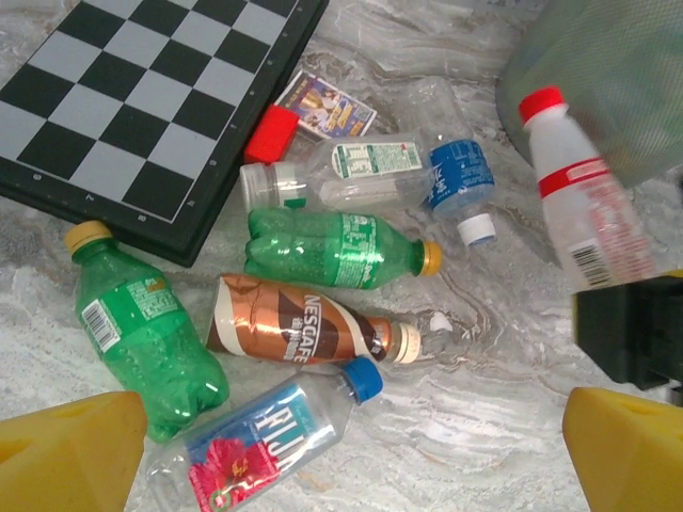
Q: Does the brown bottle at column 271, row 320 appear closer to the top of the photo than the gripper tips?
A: yes
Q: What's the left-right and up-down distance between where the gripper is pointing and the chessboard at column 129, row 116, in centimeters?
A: left by 18 centimeters; up by 3 centimeters
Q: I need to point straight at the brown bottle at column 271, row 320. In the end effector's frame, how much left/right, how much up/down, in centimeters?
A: left by 5 centimeters; down by 9 centimeters
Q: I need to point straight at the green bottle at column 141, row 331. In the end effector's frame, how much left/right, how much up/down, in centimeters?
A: left by 13 centimeters; down by 9 centimeters
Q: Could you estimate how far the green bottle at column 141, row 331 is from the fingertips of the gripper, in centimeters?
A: 22 centimeters
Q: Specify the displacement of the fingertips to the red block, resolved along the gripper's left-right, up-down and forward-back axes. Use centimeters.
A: left by 7 centimeters; up by 1 centimeter; forward by 31 centimeters
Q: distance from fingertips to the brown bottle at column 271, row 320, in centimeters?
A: 20 centimeters
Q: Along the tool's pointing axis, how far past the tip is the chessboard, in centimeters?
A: 28 centimeters
